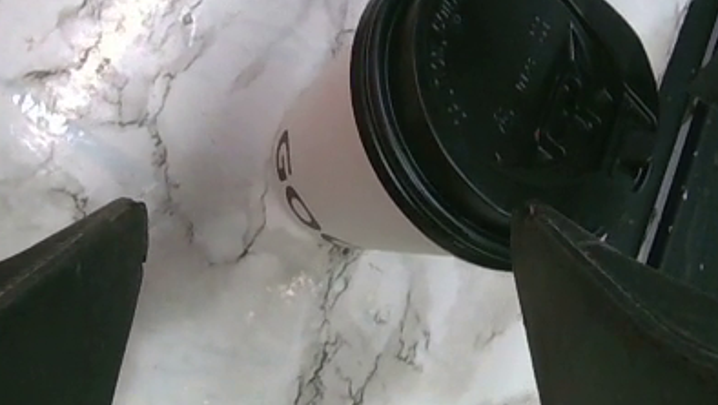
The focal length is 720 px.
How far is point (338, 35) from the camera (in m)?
0.30
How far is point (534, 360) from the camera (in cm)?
13.2
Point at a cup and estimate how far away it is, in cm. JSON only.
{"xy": [491, 88], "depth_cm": 17.6}
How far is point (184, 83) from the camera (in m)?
0.27
